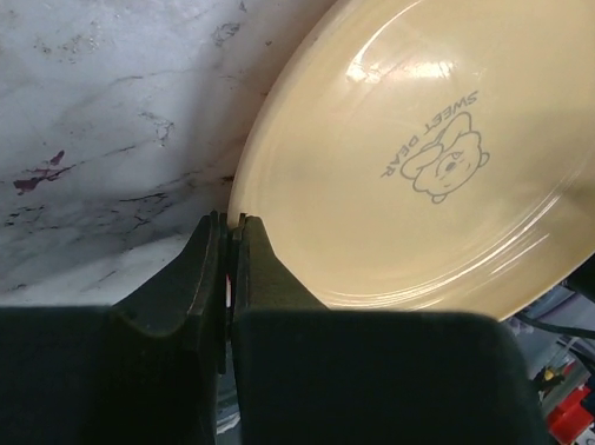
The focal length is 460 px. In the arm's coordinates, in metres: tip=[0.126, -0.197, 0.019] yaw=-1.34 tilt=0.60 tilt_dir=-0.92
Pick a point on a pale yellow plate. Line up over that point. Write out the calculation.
Pale yellow plate: at (435, 161)
Spot straight below the gripper: (219, 209)
Gap right in the picture: about 0.084 m
Gap up in the picture: about 0.000 m
Picture right, in the arm's axes = (cos(yaw), sin(yaw)) = (cos(-1.34), sin(-1.34)) = (0.229, -0.973)
Picture up, in the arm's axes = (-sin(yaw), cos(yaw)) = (0.973, 0.229)
Move = gap right * picture right + gap up * picture up = 0.084 * (0.229, -0.973) + 0.000 * (0.973, 0.229) = (0.019, -0.082) m
Target = tip + move = (0.126, -0.197) + (0.019, -0.082) = (0.145, -0.279) m
Distance to move = sqrt(0.019^2 + (-0.082)^2) = 0.084 m
Already lined up (within 0.02 m)? 0.084 >= 0.02, so no
